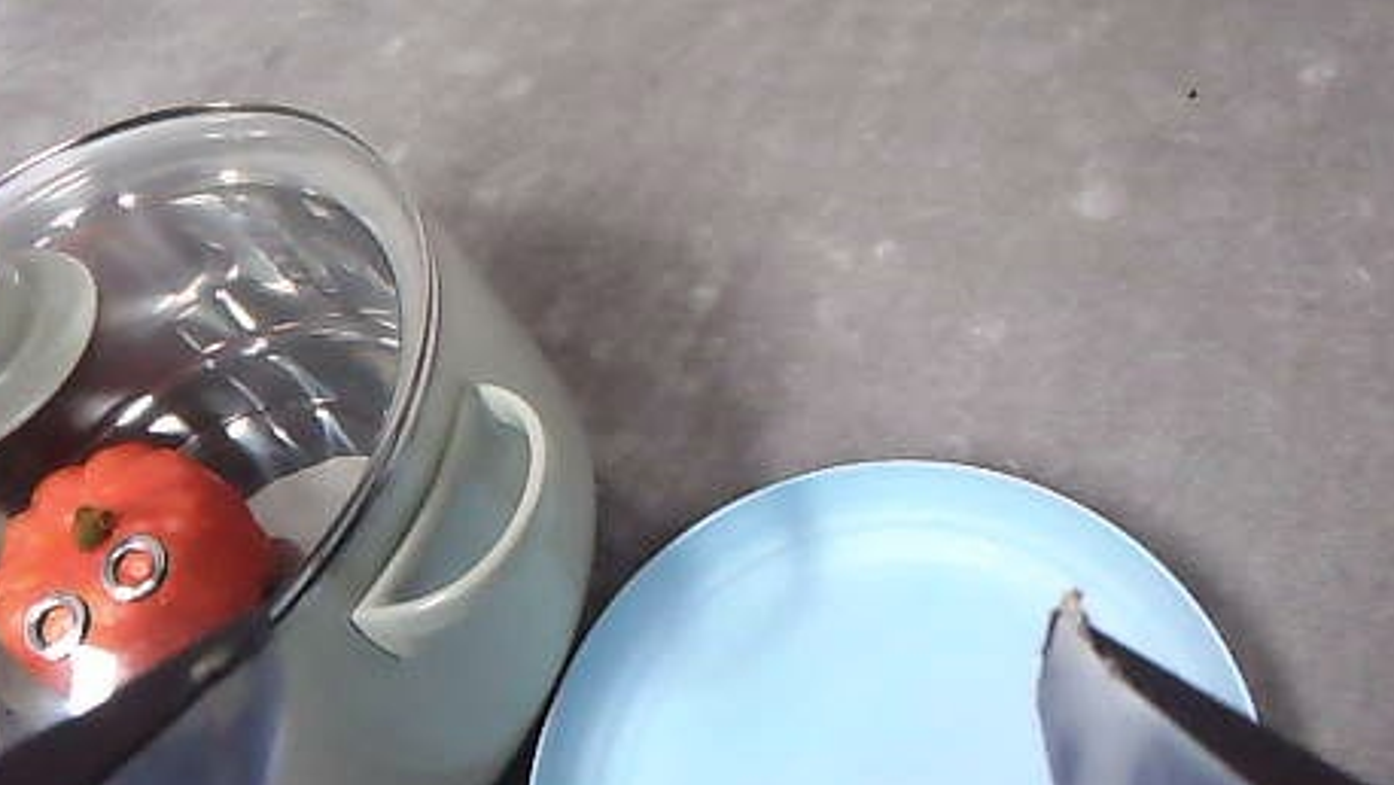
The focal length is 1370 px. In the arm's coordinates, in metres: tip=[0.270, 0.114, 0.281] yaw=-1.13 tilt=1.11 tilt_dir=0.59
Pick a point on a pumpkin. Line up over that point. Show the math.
Pumpkin: pixel (132, 561)
Going straight down, the gripper lands: below the image
Offset right in the image ≈ -0.195 m
Offset up in the image ≈ 0.140 m
Image right, in the arm's axes = (cos(yaw), sin(yaw)) = (cos(-1.13), sin(-1.13)) = (0.427, -0.904)
Image up, in the arm's axes = (-sin(yaw), cos(yaw)) = (0.904, 0.427)
Move = offset right × image right + offset up × image up = -0.195 × (0.427, -0.904) + 0.140 × (0.904, 0.427) = (0.043, 0.236) m
New position = tip + move = (0.270, 0.114) + (0.043, 0.236) = (0.313, 0.350) m
Length of the move = √(0.043² + 0.236²) = 0.240 m
Lined up before moving (within 0.02 m)? 0.240 ≥ 0.02, so no
